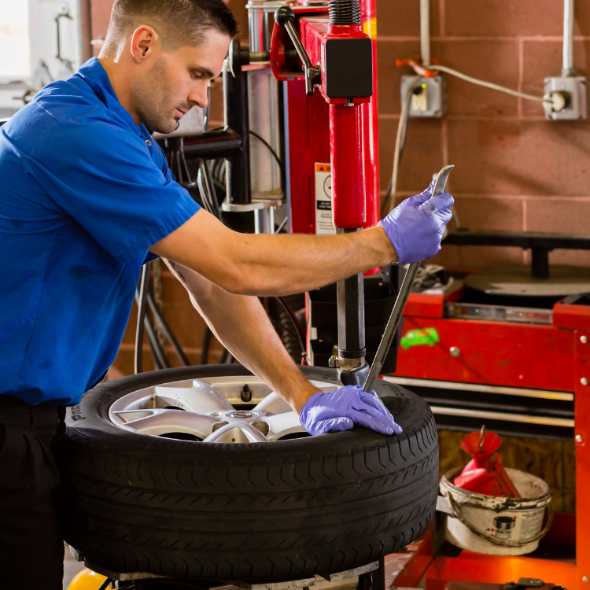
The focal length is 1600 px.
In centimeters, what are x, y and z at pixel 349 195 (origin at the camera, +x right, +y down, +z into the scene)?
(9, -16, 261)

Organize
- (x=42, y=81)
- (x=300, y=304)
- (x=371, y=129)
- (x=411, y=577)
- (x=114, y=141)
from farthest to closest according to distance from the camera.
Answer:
(x=42, y=81)
(x=300, y=304)
(x=411, y=577)
(x=371, y=129)
(x=114, y=141)

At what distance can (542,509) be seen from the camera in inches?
162

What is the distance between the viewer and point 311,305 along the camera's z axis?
3.53m

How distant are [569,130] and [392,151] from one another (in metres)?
0.68

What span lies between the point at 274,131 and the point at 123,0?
1203 mm

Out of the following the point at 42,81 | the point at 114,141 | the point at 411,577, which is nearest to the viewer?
the point at 114,141

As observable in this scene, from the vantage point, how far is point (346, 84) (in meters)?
2.45

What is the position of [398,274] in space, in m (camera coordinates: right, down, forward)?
(0.23, -0.04, 3.51)

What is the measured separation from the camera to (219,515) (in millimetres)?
2256

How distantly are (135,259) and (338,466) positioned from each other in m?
0.48

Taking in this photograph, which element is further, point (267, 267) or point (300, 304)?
point (300, 304)

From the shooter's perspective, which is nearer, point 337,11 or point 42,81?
point 337,11

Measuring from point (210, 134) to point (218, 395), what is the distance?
0.62 meters

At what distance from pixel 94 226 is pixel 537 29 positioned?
9.56 feet

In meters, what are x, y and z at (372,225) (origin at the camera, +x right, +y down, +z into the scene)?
(0.15, -0.13, 3.10)

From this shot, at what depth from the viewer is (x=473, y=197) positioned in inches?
205

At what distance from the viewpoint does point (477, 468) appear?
422cm

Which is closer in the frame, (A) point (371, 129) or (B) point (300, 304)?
(A) point (371, 129)

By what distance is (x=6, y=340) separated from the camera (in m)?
2.32

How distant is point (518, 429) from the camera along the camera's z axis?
14.0 ft

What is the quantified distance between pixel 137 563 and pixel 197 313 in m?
3.52

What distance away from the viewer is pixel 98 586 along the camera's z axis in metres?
3.26
